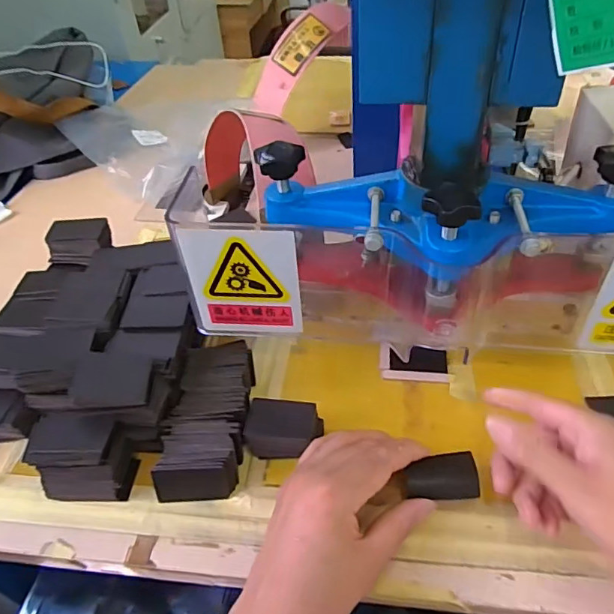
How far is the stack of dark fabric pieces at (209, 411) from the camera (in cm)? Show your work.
Opposite edges: (221, 343), (192, 501)
True size ≈ 13.7 cm
Size in pixels = sqrt((221 - 192)^2 + (501 - 343)^2) = 161 px
Focal length ≈ 490 px
Depth = focal length * true size / size in pixels = 490 * 13.7 / 161 = 41.7 cm
